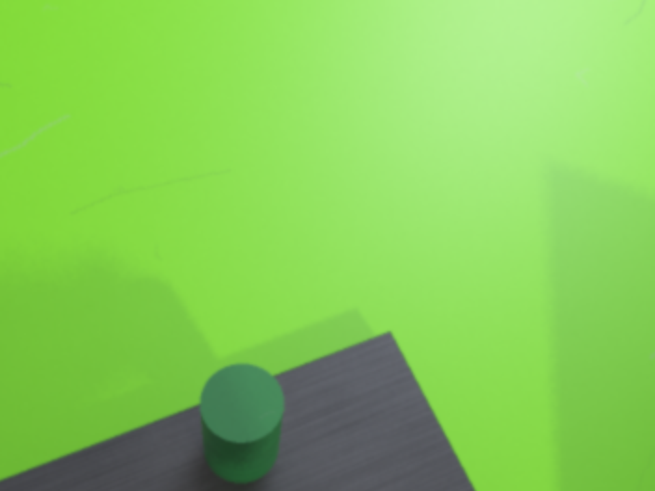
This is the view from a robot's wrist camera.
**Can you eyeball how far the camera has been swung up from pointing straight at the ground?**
31°

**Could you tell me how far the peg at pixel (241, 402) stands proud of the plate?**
28 mm

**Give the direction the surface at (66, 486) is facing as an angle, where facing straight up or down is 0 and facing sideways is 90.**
0°

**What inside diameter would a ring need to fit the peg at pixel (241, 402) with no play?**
18 mm

